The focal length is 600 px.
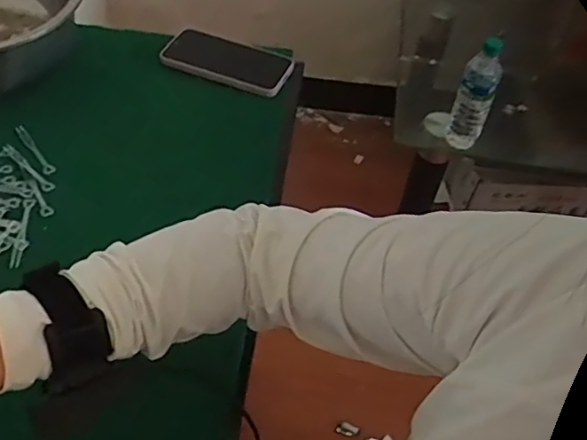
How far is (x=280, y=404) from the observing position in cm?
116.5

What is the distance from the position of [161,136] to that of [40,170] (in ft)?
0.446

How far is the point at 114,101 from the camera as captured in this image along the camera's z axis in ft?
2.231

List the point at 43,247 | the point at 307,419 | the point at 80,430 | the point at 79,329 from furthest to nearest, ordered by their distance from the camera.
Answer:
the point at 307,419 > the point at 43,247 > the point at 80,430 > the point at 79,329

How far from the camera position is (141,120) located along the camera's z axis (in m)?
0.684

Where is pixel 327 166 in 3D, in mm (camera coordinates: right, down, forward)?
(95, -149, 1667)

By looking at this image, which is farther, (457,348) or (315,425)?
(315,425)

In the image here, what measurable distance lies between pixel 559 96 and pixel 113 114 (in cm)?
92.1

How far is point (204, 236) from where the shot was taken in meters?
0.408

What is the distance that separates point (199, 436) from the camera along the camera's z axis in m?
0.489

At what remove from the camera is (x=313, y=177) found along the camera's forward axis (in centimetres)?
168.9

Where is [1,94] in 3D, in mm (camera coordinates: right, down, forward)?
(-328, -141, 675)

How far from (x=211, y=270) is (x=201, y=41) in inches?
17.77

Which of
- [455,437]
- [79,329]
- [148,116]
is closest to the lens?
[455,437]

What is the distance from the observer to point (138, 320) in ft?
1.230

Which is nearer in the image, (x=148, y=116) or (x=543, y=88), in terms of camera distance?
(x=148, y=116)

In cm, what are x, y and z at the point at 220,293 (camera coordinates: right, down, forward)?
(-4.9, 4.9, 40.1)

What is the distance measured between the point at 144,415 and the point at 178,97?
0.372 meters

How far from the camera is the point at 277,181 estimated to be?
0.637m

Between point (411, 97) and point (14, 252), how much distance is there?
112.4 centimetres

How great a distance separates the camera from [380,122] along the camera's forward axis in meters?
1.726

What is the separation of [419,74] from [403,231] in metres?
1.070

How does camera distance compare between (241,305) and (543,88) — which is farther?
(543,88)
